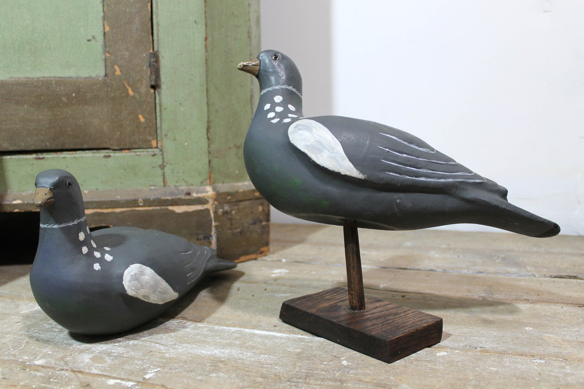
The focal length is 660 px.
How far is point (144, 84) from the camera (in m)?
0.982
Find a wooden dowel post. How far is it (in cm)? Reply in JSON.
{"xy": [353, 265], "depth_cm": 76.9}
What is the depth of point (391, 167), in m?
0.695
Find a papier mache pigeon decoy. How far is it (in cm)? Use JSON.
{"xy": [361, 167], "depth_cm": 68.8}
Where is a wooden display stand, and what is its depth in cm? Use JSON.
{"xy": [362, 315], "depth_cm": 75.8}
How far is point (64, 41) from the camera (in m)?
0.978
